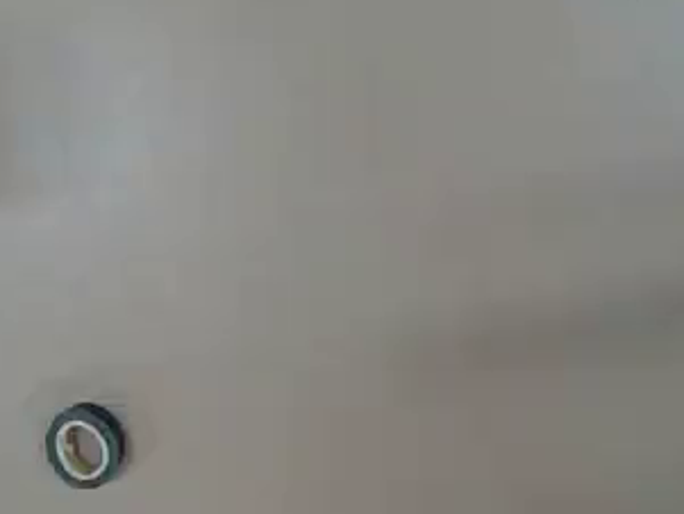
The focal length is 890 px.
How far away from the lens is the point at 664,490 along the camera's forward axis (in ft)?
1.963

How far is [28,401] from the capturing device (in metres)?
0.587

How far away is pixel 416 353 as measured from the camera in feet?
1.925

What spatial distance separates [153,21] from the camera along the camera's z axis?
1.844 feet

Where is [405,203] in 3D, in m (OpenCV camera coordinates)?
(0.041, -0.034, 0.577)

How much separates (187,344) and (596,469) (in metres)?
0.289

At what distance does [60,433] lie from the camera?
0.578 metres

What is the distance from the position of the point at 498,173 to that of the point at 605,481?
221 mm

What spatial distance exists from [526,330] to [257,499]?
0.702 ft

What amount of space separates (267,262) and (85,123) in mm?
147

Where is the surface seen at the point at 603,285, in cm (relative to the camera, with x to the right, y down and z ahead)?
(17.1, 1.9, 58.4)

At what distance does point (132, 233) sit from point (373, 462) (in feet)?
0.730

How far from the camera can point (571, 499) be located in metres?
0.598

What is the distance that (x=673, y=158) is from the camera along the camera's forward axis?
57.5 centimetres

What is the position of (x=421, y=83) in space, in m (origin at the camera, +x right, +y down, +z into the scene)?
(0.050, -0.109, 0.568)

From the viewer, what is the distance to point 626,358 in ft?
1.931

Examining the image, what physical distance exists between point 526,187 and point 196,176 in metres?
0.213

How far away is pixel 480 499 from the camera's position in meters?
0.598
